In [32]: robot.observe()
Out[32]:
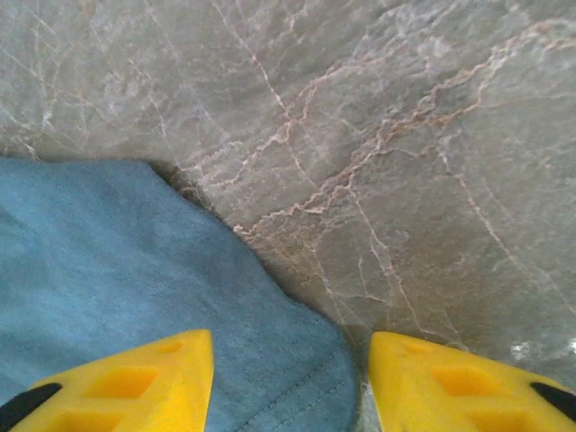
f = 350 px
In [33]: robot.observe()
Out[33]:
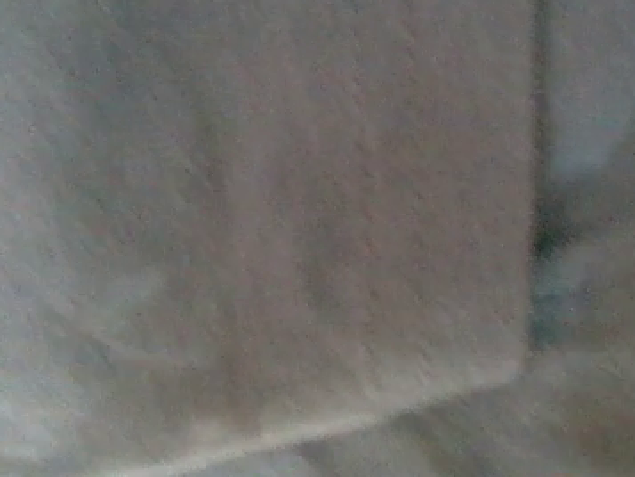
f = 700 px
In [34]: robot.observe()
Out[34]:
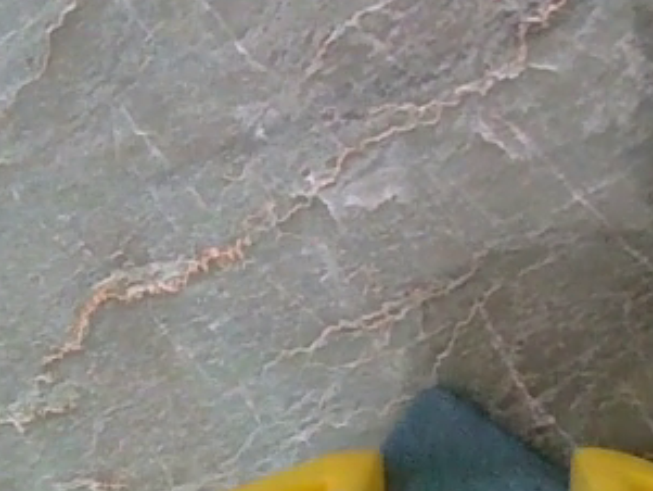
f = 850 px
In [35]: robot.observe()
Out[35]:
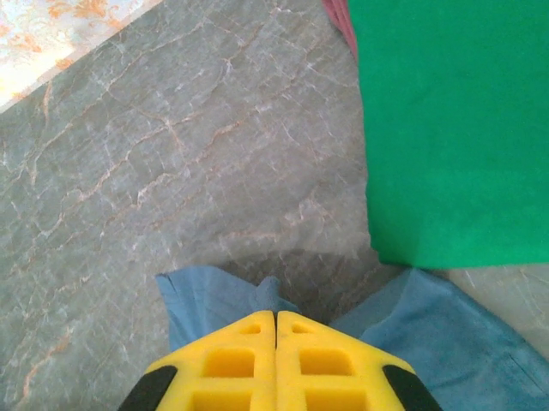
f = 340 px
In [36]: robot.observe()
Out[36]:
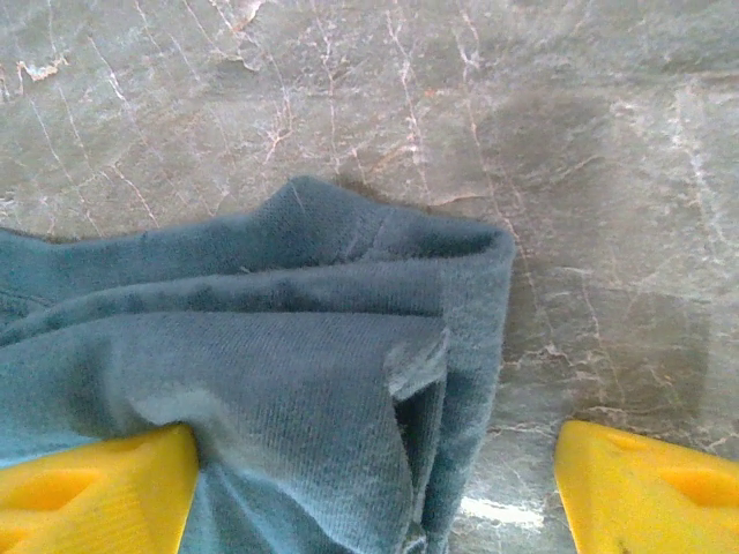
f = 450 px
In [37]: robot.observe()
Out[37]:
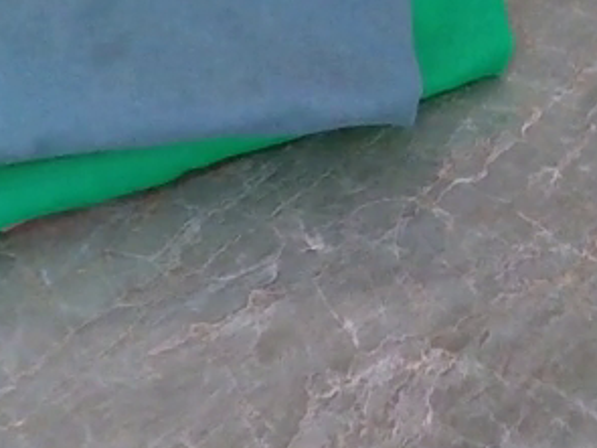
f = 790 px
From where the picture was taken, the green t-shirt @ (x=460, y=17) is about 29.8cm away.
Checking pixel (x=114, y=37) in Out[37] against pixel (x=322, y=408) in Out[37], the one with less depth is pixel (x=322, y=408) in Out[37].
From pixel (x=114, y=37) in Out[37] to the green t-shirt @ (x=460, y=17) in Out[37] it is 12.6cm.
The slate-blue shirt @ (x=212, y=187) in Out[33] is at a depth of 10.2cm.
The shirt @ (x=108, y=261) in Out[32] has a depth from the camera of 10.4cm.
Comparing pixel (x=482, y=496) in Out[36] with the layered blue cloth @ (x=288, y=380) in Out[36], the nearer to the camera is the layered blue cloth @ (x=288, y=380) in Out[36].
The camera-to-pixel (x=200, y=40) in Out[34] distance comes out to 10.6cm.
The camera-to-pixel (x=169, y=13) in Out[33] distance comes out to 9.0cm.
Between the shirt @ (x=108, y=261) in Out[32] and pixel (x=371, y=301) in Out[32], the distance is 7.6cm.
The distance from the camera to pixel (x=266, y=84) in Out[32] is 8.3cm.
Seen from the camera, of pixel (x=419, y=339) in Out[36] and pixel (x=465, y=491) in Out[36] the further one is pixel (x=465, y=491) in Out[36].
